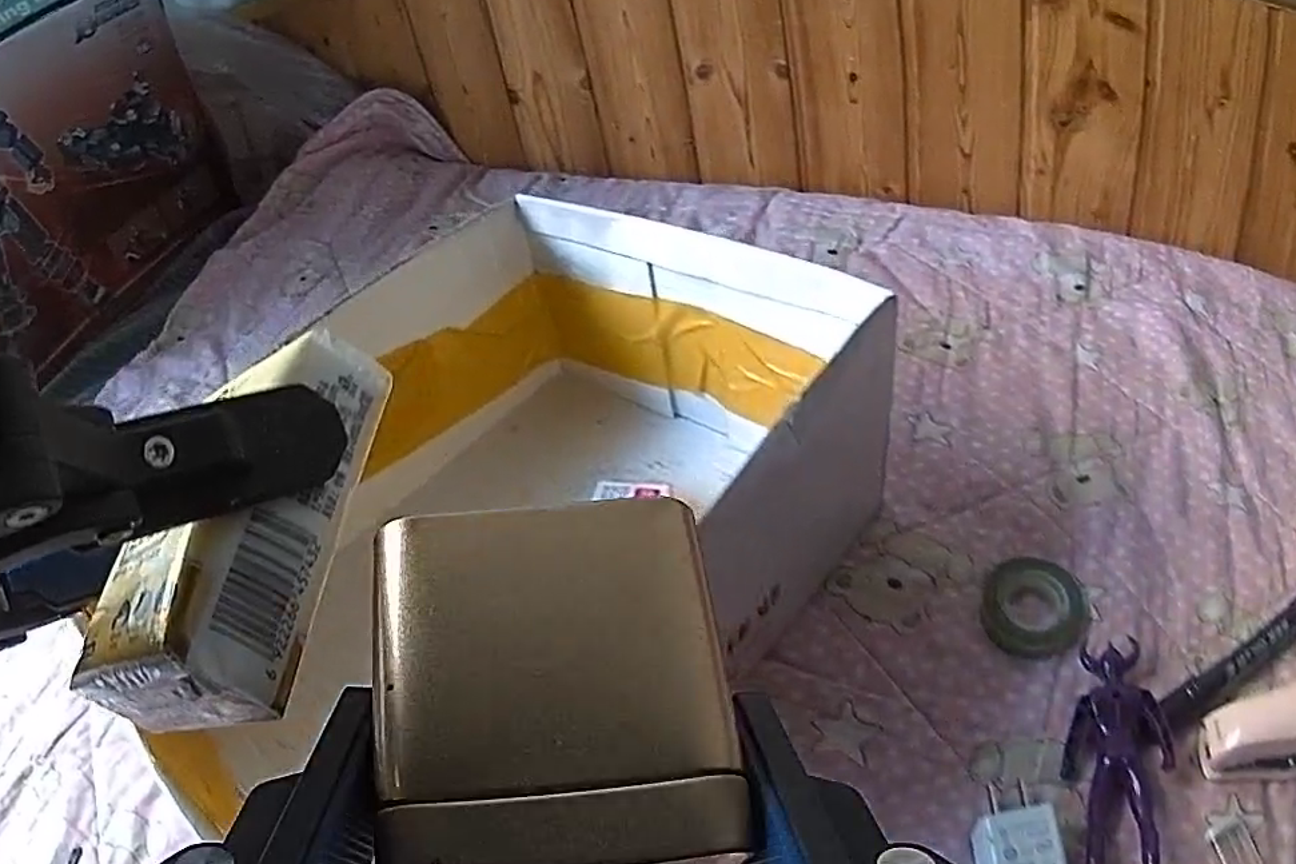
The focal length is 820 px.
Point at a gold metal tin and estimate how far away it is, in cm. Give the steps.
Position in the image: (546, 672)
Opposite edges: (373, 721), (732, 691)
Size in the image = sqrt((732 - 373)^2 + (721 - 691)^2) = 360 px
Physical size ≈ 4.5 cm
Depth = focal length * physical size / size in the image = 820 * 4.5 / 360 = 10.2 cm
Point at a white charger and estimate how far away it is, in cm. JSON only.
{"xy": [1020, 847], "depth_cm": 23.0}
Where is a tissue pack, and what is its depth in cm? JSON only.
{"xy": [232, 578], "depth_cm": 12.9}
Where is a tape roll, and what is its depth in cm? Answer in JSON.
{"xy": [1035, 602], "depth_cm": 31.0}
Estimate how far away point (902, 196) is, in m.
0.574
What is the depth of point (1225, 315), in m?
0.406
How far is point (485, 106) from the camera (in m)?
0.721
